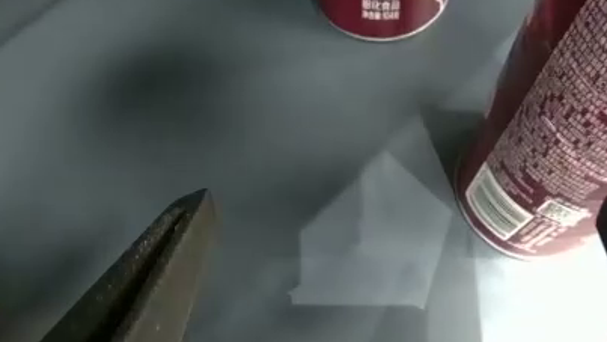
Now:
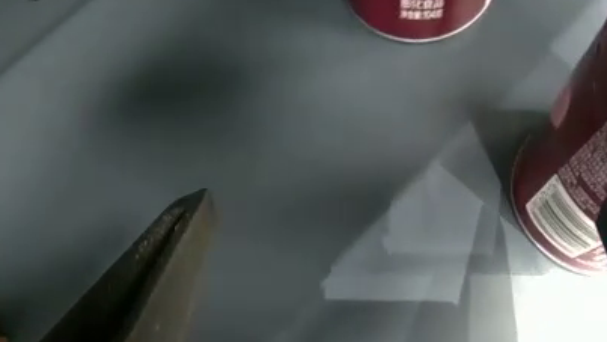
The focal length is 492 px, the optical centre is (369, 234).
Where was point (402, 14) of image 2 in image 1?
[364, 14]
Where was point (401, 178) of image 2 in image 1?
[358, 165]
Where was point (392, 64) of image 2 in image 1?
[355, 62]
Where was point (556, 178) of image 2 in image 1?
[486, 165]
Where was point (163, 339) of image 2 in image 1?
on the gripper
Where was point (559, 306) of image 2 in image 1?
[495, 284]
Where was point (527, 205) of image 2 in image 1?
[466, 192]
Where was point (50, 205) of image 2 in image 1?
[30, 177]
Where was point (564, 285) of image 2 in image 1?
[500, 265]
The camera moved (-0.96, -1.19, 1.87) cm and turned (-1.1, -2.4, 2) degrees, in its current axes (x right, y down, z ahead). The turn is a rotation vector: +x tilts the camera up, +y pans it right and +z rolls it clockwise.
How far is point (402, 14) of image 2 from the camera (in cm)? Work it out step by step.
In image 1: (364, 14)
Lens distortion: small
Corrected for the turn = (364, 14) rotated by (1.1, 2.4, -2) degrees = (377, 2)
Shift in x = 377 - 402 = -25 px
Pixels from centre = 377 - 369 = 8 px
Depth = (focal length × move right - pixels from centre × move ahead) / shift = (492 × (-0.96) - 8 × 1.87) / (-25) = (-472.32 - 14.96) / (-25) = -487.28 / (-25) = 19.5 cm
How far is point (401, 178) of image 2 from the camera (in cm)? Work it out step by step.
In image 1: (358, 165)
Lens distortion: small
Corrected for the turn = (358, 165) rotated by (1.1, 2.4, -2) degrees = (376, 155)
Shift in x = 376 - 401 = -25 px
Pixels from centre = 376 - 369 = 7 px
Depth = (focal length × move right - pixels from centre × move ahead) / shift = (492 × (-0.96) - 7 × 1.87) / (-25) = (-472.32 - 13.09) / (-25) = -485.41 / (-25) = 19.4 cm
